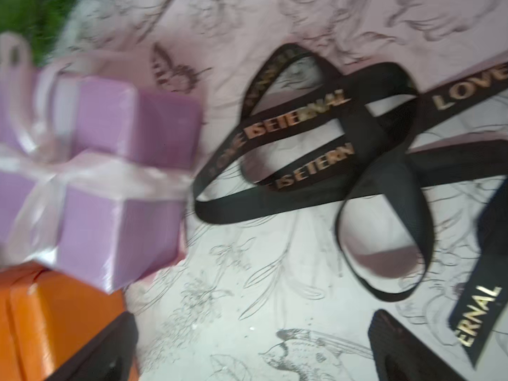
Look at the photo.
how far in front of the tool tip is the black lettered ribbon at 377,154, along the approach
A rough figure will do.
11 centimeters or so.
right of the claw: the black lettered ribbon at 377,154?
yes
